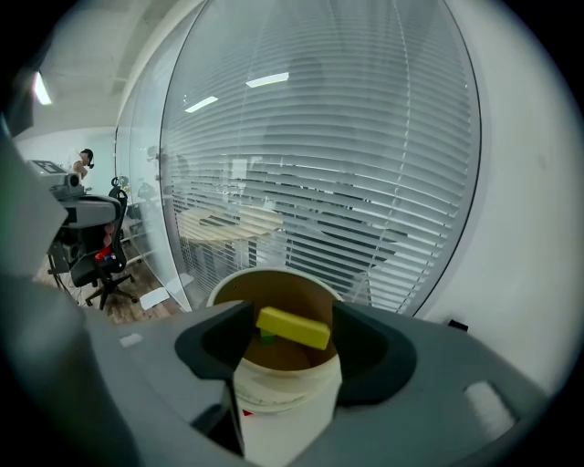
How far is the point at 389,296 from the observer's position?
302 millimetres

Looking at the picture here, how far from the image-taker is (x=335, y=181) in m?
0.28

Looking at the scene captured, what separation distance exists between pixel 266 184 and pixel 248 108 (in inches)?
8.64

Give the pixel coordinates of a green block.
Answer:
[265, 337]

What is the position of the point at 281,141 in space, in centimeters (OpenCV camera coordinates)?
(-3.0, -21.6, 28.8)

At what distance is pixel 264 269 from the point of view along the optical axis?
0.23 meters

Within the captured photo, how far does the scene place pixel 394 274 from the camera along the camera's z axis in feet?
0.95

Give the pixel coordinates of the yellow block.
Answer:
(292,328)

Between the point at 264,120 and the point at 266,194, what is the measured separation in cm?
19.0

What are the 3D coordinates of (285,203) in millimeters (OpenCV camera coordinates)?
(-23, -74, 337)

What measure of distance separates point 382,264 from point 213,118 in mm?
636

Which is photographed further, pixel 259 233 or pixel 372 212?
pixel 259 233

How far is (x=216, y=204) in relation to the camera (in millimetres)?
417

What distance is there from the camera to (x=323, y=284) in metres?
0.21

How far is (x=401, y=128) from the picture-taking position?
0.637ft

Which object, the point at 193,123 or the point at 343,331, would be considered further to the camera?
the point at 193,123

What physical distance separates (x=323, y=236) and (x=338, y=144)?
0.21 metres

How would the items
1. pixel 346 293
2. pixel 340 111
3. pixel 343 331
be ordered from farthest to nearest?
pixel 346 293 → pixel 340 111 → pixel 343 331

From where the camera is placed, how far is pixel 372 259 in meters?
0.30
